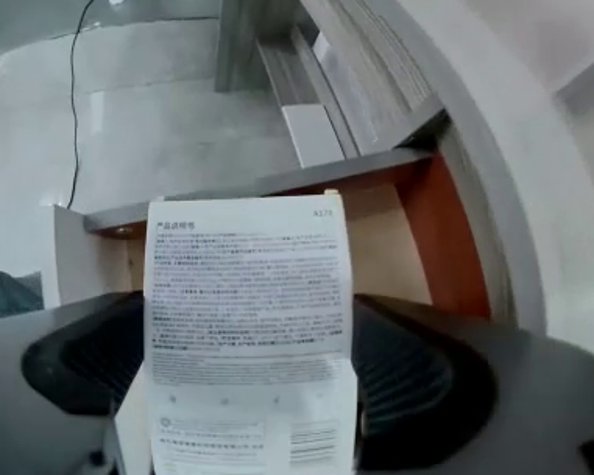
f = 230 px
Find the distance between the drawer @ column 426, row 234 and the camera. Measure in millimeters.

About 198 mm.

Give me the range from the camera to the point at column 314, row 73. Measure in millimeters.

About 607 mm from the camera.

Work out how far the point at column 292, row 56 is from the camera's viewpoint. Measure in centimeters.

Looks like 60.7 cm.

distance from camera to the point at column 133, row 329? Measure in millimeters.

Roughly 70 mm from the viewpoint.

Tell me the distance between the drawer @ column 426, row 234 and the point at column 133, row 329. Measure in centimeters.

21.1 cm

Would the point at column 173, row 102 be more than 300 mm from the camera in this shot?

Yep

